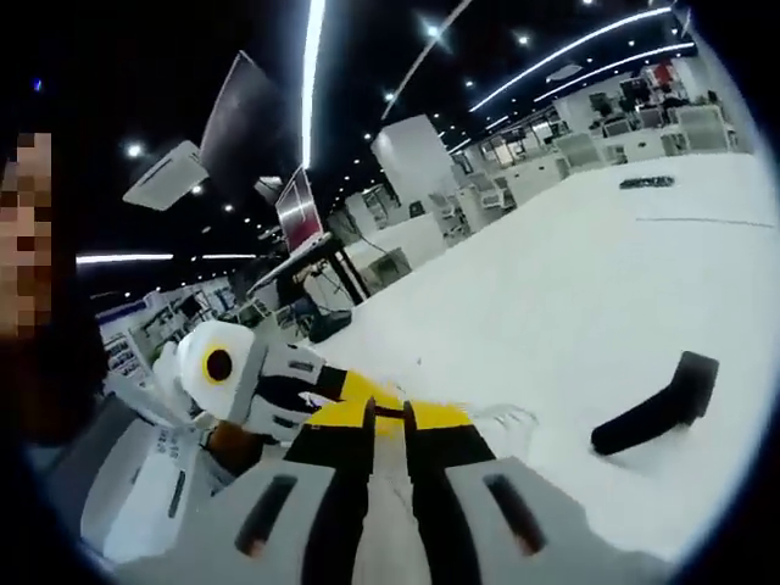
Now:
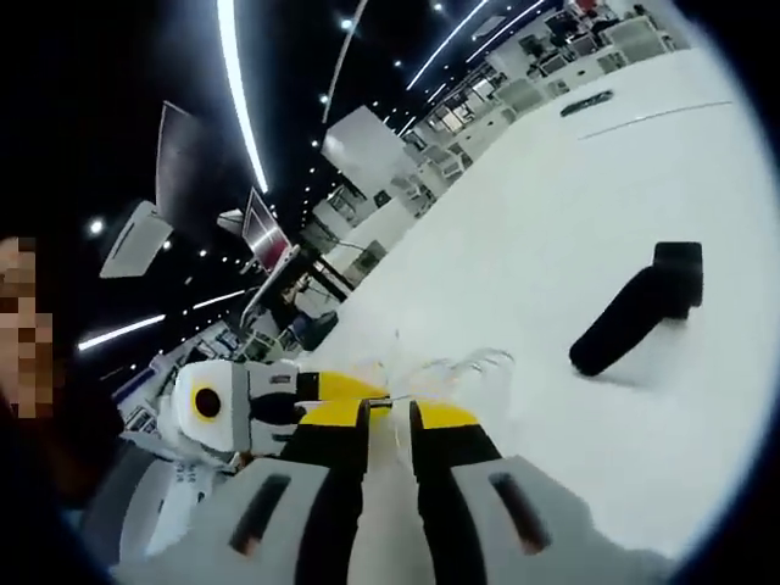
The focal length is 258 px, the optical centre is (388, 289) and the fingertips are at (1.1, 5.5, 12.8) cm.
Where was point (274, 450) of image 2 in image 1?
[272, 432]
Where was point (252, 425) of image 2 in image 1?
[254, 401]
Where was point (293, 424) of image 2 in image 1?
[298, 412]
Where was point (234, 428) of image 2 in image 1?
[236, 398]
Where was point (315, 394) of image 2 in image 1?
[336, 392]
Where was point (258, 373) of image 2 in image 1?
[279, 352]
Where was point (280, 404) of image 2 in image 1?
[291, 388]
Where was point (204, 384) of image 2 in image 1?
[220, 346]
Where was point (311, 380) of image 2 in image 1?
[336, 377]
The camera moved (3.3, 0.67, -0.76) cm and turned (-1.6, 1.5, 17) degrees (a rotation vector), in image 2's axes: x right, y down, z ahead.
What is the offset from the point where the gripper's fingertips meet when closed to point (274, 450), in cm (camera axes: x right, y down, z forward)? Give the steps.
Match in image 1: (272, 432)
Lens distortion: too large to triangulate
Estimated depth ~ 15.8 cm
Right of the camera ~ -8.9 cm
Down from the camera ~ 12.6 cm
Offset = (right, down, depth) - fingertips = (-8.9, 12.6, 15.8) - (1.1, 5.5, 12.8) = (-10.0, 7.1, 3.0) cm
Would closing now pinch that exact spot? no
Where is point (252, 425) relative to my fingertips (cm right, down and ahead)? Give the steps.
Match in image 1: (254, 401)
Lens distortion: too large to triangulate
Estimated depth ~ 17.1 cm
Right of the camera ~ -11.3 cm
Down from the camera ~ 11.4 cm
Offset = (right, down, depth) - fingertips = (-11.3, 11.4, 17.1) - (1.1, 5.5, 12.8) = (-12.4, 5.9, 4.3) cm
Would closing now pinch that exact spot? no
